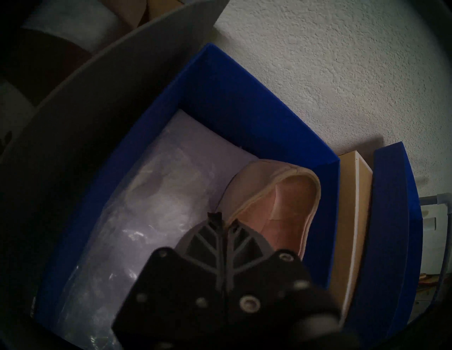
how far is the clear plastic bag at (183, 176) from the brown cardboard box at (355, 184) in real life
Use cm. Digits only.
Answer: 16.8
